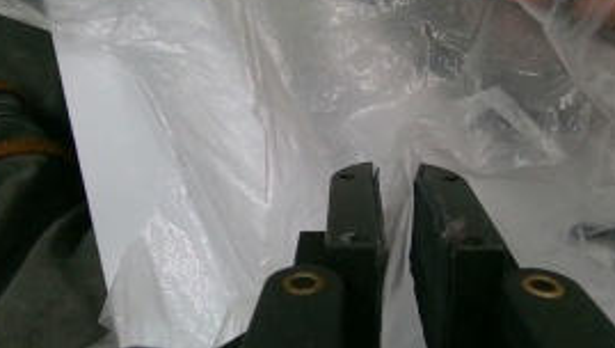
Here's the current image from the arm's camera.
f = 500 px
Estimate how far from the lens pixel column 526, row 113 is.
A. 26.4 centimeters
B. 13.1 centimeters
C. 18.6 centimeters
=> B. 13.1 centimeters
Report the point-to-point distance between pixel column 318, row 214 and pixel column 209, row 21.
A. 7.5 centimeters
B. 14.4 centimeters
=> A. 7.5 centimeters
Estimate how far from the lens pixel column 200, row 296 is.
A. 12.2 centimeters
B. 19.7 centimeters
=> A. 12.2 centimeters
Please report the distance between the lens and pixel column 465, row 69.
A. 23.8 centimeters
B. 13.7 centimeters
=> B. 13.7 centimeters
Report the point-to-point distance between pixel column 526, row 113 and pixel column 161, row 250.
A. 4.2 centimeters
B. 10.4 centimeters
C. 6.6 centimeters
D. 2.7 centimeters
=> B. 10.4 centimeters
